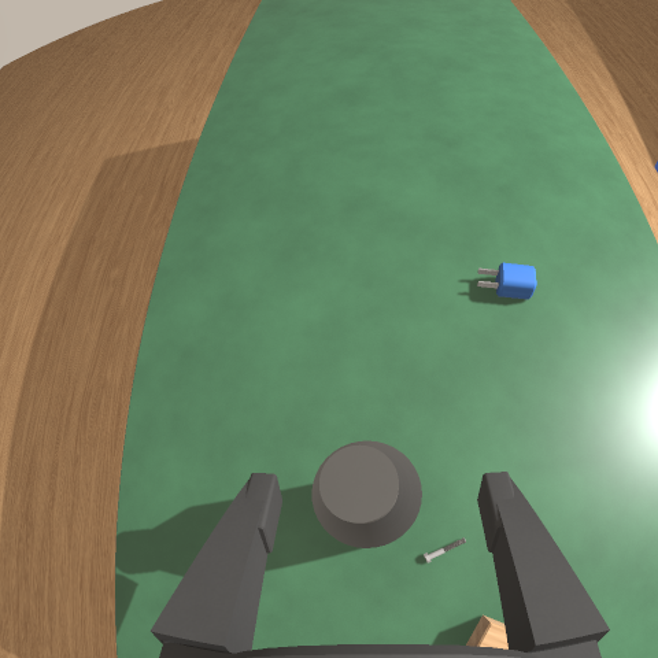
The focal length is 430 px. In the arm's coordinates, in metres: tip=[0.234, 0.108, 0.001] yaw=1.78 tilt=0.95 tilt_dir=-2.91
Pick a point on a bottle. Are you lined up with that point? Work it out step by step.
Bottle: at (366, 494)
Where the gripper would land if lowered straight down: (383, 498)
Gap right in the image ≈ -0.006 m
Gap up in the image ≈ 0.001 m
Image right, in the arm's axes = (cos(yaw), sin(yaw)) = (cos(1.78), sin(1.78)) = (-0.208, 0.978)
Image up, in the arm's axes = (-sin(yaw), cos(yaw)) = (-0.978, -0.208)
Move = gap right × image right + gap up × image up = -0.006 × (-0.208, 0.978) + 0.001 × (-0.978, -0.208) = (0.000, -0.006) m
Goal = tip + move = (0.234, 0.108) + (0.000, -0.006) = (0.234, 0.102) m
Length of the move = √(0.000² + (-0.006)²) = 0.006 m
Lined up (within 0.02 m)? 0.006 < 0.02, so yes
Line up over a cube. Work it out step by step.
Cube: at (488, 634)
Where the gripper would land if lowered straight down: (383, 498)
Gap right in the image ≈ 0.061 m
Gap up in the image ≈ -0.083 m
Image right, in the arm's axes = (cos(yaw), sin(yaw)) = (cos(1.78), sin(1.78)) = (-0.208, 0.978)
Image up, in the arm's axes = (-sin(yaw), cos(yaw)) = (-0.978, -0.208)
Move = gap right × image right + gap up × image up = 0.061 × (-0.208, 0.978) + (-0.083) × (-0.978, -0.208) = (0.068, 0.077) m
Goal = tip + move = (0.234, 0.108) + (0.068, 0.077) = (0.302, 0.185) m
Length of the move = √(0.068² + 0.077²) = 0.103 m
Already lined up (within 0.02 m)? 0.103 ≥ 0.02, so no
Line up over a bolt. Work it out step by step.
Bolt: at (443, 550)
Where the gripper would land if lowered straight down: (383, 498)
Gap right in the image ≈ 0.036 m
Gap up in the image ≈ -0.027 m
Image right, in the arm's axes = (cos(yaw), sin(yaw)) = (cos(1.78), sin(1.78)) = (-0.208, 0.978)
Image up, in the arm's axes = (-sin(yaw), cos(yaw)) = (-0.978, -0.208)
Move = gap right × image right + gap up × image up = 0.036 × (-0.208, 0.978) + (-0.027) × (-0.978, -0.208) = (0.019, 0.041) m
Goal = tip + move = (0.234, 0.108) + (0.019, 0.041) = (0.253, 0.149) m
Length of the move = √(0.019² + 0.041²) = 0.045 m
Already lined up (within 0.02 m)? 0.045 ≥ 0.02, so no
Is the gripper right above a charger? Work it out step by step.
Charger: at (512, 280)
Where the gripper would land if lowered straight down: (383, 498)
Gap right in the image ≈ 0.102 m
Gap up in the image ≈ 0.172 m
Image right, in the arm's axes = (cos(yaw), sin(yaw)) = (cos(1.78), sin(1.78)) = (-0.208, 0.978)
Image up, in the arm's axes = (-sin(yaw), cos(yaw)) = (-0.978, -0.208)
Move = gap right × image right + gap up × image up = 0.102 × (-0.208, 0.978) + 0.172 × (-0.978, -0.208) = (-0.189, 0.064) m
Goal = tip + move = (0.234, 0.108) + (-0.189, 0.064) = (0.045, 0.172) m
Length of the move = √((-0.189)² + 0.064²) = 0.200 m
Lined up (within 0.02 m)? 0.200 ≥ 0.02, so no
